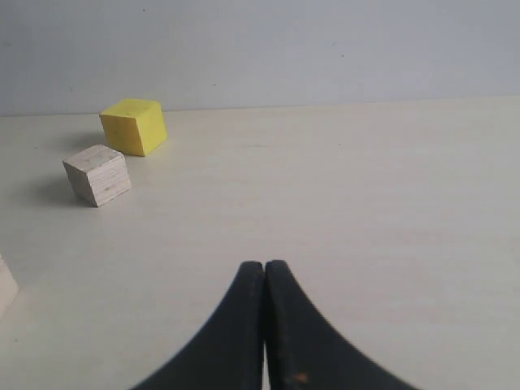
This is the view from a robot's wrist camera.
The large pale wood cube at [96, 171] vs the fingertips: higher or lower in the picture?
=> In the picture, the large pale wood cube at [96, 171] appears higher than the fingertips.
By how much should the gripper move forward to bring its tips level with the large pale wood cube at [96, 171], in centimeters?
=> The large pale wood cube at [96, 171]: 33.1 cm.
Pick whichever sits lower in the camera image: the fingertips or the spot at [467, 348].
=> The spot at [467, 348] is lower in the camera image.
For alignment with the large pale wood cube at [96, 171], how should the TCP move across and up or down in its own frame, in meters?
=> It's 0.181 m left and 0.077 m down.
